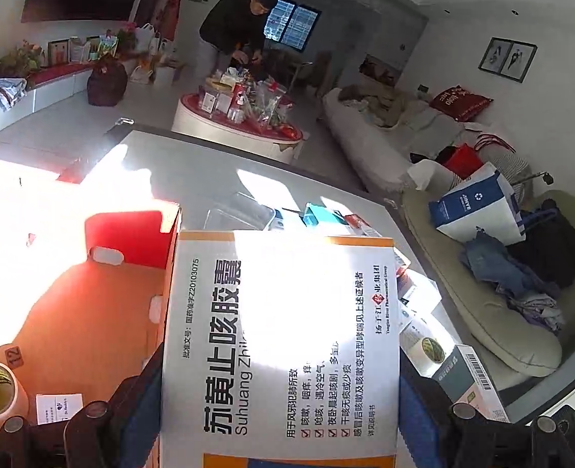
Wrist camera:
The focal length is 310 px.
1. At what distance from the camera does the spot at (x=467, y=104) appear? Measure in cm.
227.8
